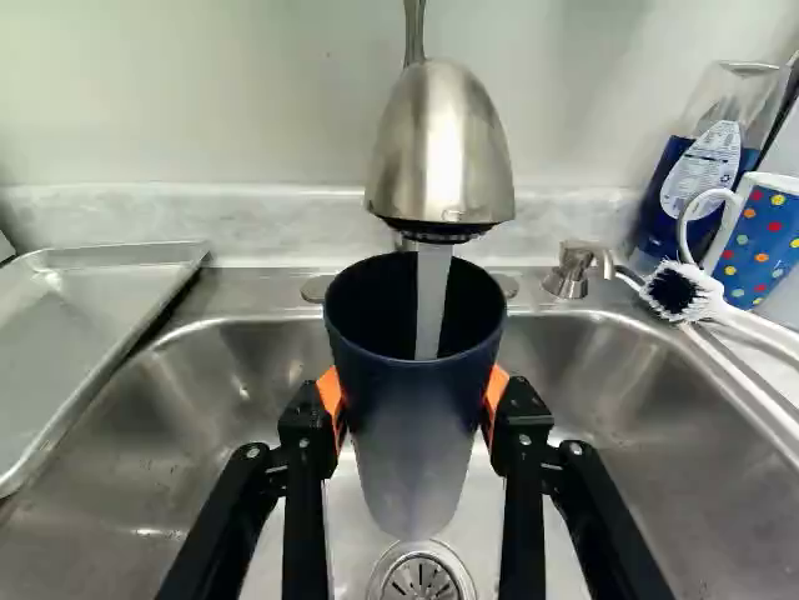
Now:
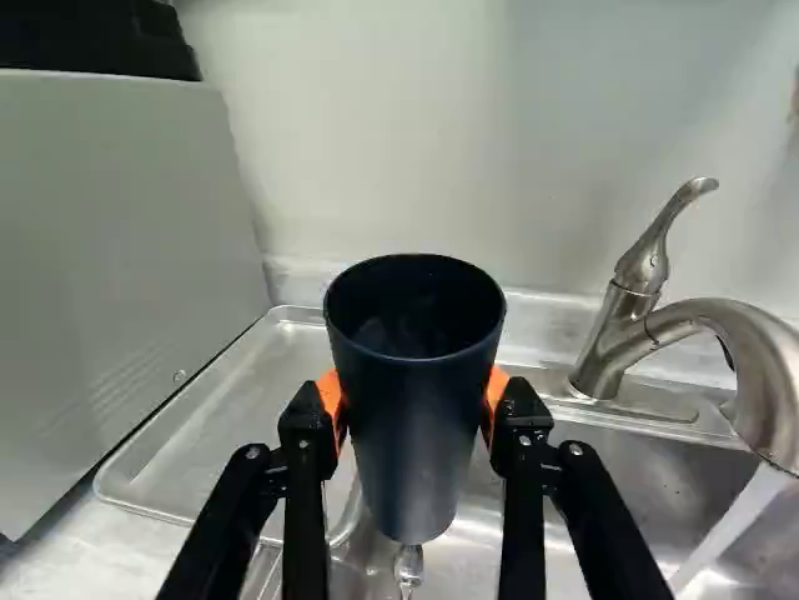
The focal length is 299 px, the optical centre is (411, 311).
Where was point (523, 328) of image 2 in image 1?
[348, 233]
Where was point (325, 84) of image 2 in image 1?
out of view
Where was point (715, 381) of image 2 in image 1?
[545, 260]
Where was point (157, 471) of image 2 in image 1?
out of view
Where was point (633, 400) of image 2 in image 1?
hidden
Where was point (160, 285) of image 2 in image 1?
out of view
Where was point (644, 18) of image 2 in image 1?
out of view
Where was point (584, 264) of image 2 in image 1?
hidden
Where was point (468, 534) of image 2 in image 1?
hidden
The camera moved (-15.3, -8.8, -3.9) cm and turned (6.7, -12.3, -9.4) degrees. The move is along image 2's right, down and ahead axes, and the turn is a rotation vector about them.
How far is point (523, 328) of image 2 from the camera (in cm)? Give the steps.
In image 1: (348, 233)
Lens distortion: small
With the camera's turn undone = (348, 233) rotated by (-6.7, 12.3, 9.4) degrees = (424, 267)
Parallax in x = 424 - 523 = -99 px
Pixels from centre = 424 - 411 = 13 px
Depth = (focal length * move right - pixels from centre * move ahead) / parallax = (299 * (-15.3) - 13 * (-3.9)) / (-99) = (-4574.7 - (-50.7)) / (-99) = -4524 / (-99) = 45.7 cm
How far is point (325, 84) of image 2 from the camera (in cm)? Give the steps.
In image 1: out of view, so can't triangulate
Depth ~ 37.1 cm
